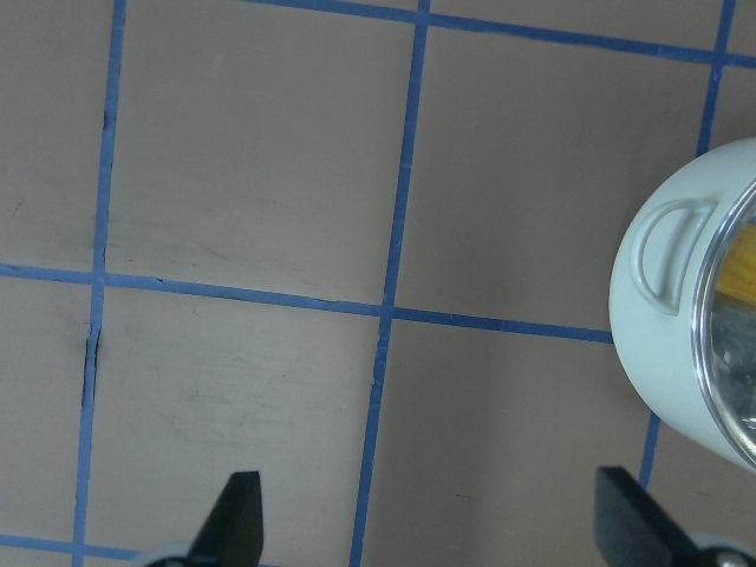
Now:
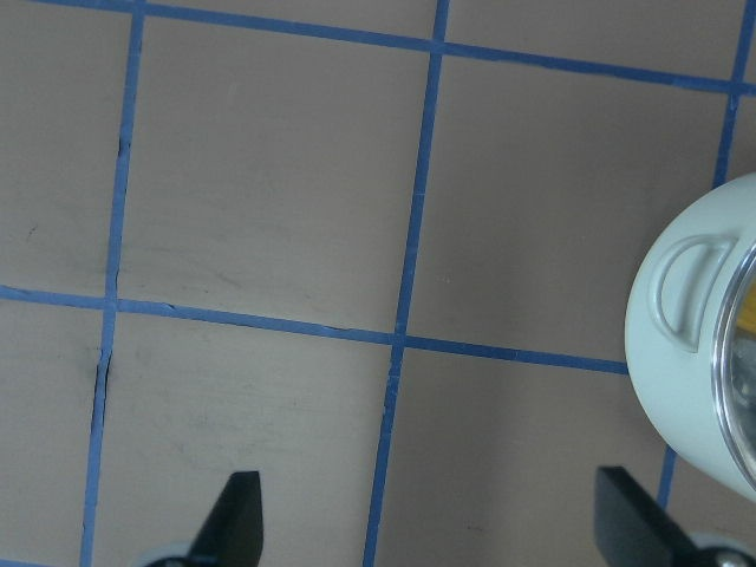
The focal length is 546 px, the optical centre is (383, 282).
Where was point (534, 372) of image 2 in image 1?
[521, 342]
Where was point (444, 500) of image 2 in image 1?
[433, 469]
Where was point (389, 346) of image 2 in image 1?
[377, 318]
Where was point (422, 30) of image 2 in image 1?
[407, 2]
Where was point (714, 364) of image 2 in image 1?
[693, 328]
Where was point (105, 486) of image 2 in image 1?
[97, 459]
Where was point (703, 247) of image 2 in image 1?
[684, 212]
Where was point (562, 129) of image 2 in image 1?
[548, 100]
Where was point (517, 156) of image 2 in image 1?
[503, 127]
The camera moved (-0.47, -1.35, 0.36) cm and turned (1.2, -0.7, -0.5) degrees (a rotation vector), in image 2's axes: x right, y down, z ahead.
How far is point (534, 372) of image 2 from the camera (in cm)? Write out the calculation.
In image 1: (521, 342)
Lens distortion: small
With the camera's turn undone = (521, 342) rotated by (-1.2, 0.7, 0.5) degrees = (528, 355)
Parallax in y = 355 - 372 = -17 px
Pixels from centre = 355 - 282 = 73 px
Depth = (focal length * move down - pixels from centre * move ahead) / parallax = (546 * (-1.35) - 73 * 0.36) / (-17) = (-737.1 - 26.28) / (-17) = -763.38 / (-17) = 44.9 cm
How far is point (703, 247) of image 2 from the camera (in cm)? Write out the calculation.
In image 1: (684, 212)
Lens distortion: small
With the camera's turn undone = (684, 212) rotated by (-1.2, 0.7, 0.5) degrees = (693, 226)
Parallax in y = 226 - 247 = -21 px
Pixels from centre = 226 - 282 = -56 px
Depth = (focal length * move down - pixels from centre * move ahead) / parallax = (546 * (-1.35) - (-56) * 0.36) / (-21) = (-737.1 - (-20.16)) / (-21) = -716.94 / (-21) = 34.1 cm
